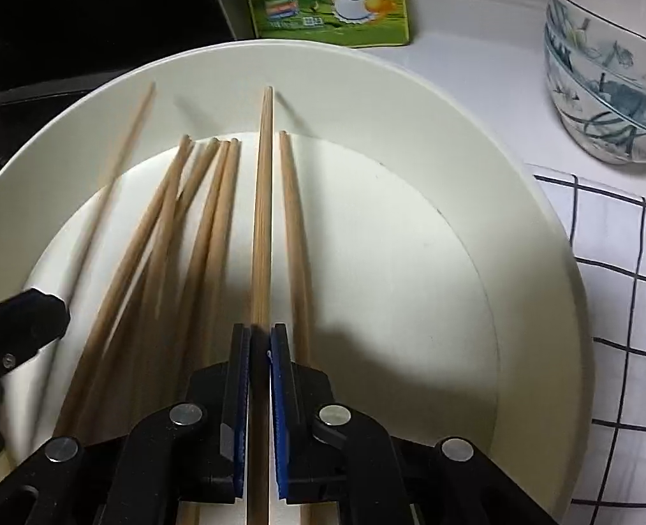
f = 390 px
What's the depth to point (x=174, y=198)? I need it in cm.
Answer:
~19.8 cm.
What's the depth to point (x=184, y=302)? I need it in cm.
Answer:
~17.0 cm.
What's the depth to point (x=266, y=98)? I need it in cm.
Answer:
~18.3 cm.
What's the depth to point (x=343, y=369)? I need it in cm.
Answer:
~15.4 cm.
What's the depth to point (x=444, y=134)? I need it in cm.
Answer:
~14.3 cm.
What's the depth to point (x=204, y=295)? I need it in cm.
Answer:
~17.3 cm.
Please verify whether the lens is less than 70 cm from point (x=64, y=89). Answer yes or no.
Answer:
Yes.
